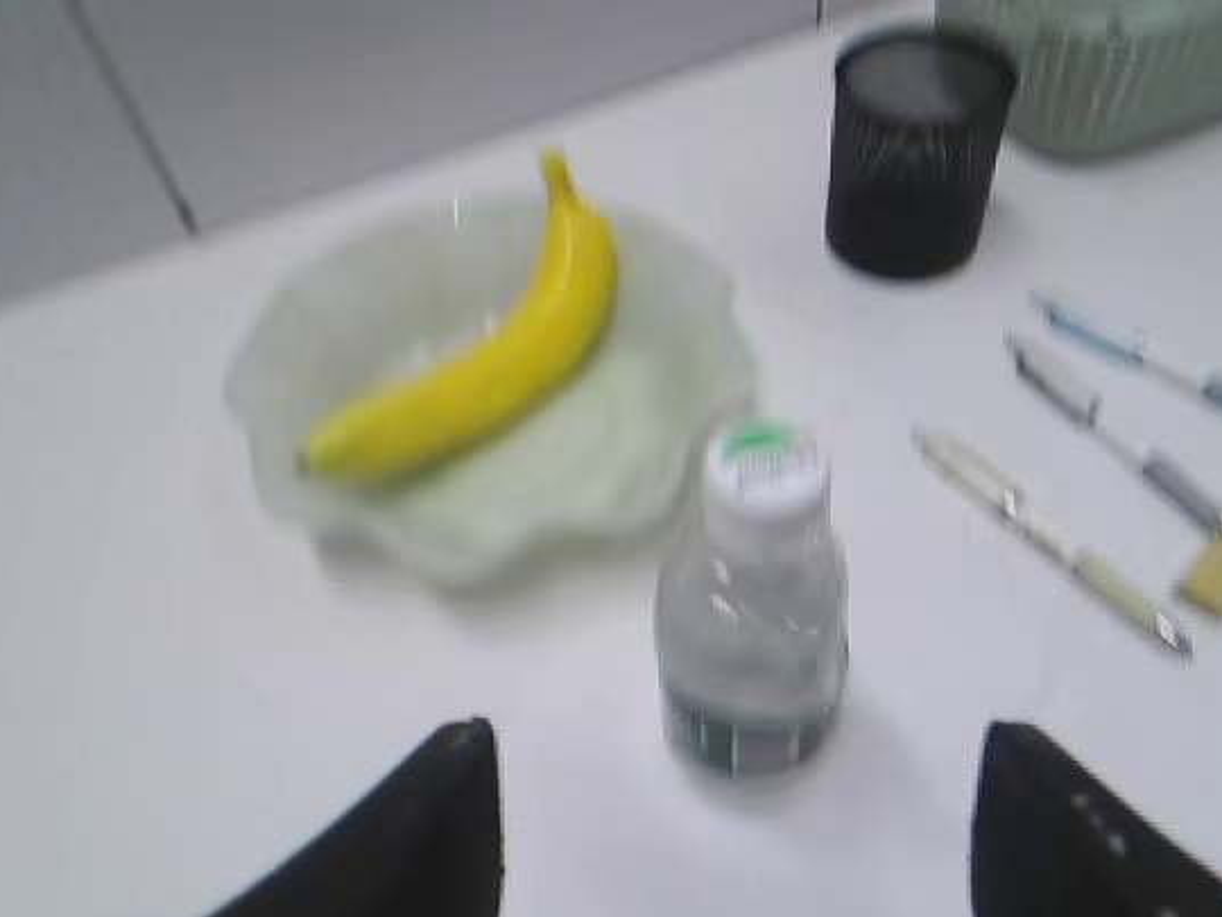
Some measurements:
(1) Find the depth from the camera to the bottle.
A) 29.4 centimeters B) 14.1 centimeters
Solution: A
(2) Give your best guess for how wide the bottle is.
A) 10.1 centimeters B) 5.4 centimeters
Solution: B
